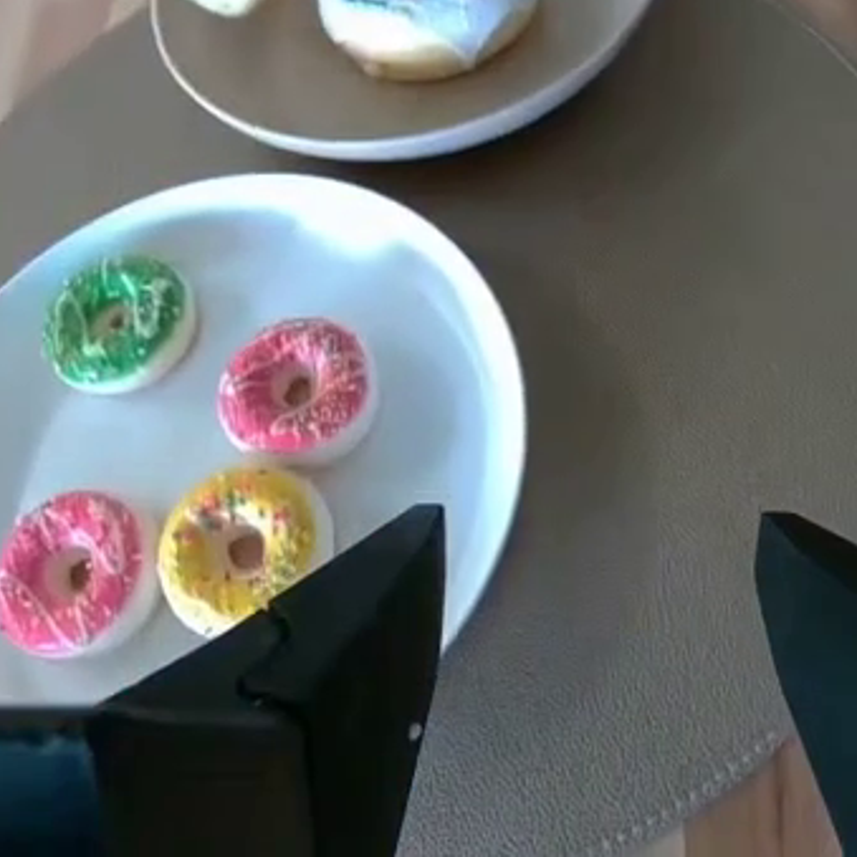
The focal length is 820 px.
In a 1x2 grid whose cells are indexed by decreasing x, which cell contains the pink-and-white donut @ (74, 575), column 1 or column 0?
column 1
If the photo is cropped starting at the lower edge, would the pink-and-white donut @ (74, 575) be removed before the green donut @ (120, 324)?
yes
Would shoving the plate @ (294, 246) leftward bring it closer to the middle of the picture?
no
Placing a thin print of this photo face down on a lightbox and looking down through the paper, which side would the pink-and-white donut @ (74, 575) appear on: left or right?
right
